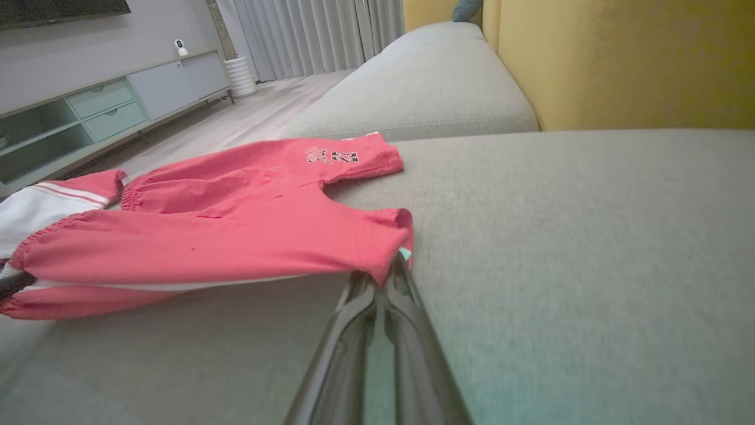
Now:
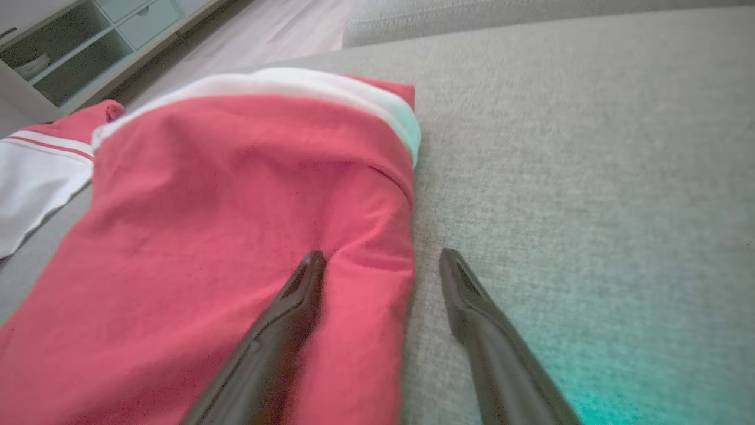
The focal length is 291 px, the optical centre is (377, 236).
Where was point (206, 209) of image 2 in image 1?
[193, 200]
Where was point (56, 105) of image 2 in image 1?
[4, 183]
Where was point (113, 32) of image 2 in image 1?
[78, 126]
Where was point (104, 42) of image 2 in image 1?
[66, 134]
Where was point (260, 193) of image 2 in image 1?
[216, 195]
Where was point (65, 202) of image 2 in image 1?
hidden
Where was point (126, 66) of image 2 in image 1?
[83, 155]
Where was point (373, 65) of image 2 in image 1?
hidden
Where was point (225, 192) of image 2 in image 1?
[202, 194]
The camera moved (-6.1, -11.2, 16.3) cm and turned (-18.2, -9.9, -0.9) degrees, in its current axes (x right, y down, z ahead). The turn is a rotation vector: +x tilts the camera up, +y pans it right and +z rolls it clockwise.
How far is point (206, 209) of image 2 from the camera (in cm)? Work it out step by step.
In image 1: (193, 200)
Lens distortion: small
Corrected for the turn = (193, 200) rotated by (18.2, 9.9, 0.9) degrees = (245, 104)
Shift in y = 104 - 209 = -105 px
Pixels from centre = 104 - 236 = -132 px
Depth = (focal length * move down - pixels from centre * move ahead) / shift = (291 * (-11.2) - (-132) * 16.3) / (-105) = (-3259.2 - (-2151.6)) / (-105) = -1107.6 / (-105) = 10.5 cm
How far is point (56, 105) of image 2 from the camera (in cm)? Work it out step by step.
In image 1: (4, 183)
Lens distortion: too large to triangulate
Depth by eye: about 143.6 cm
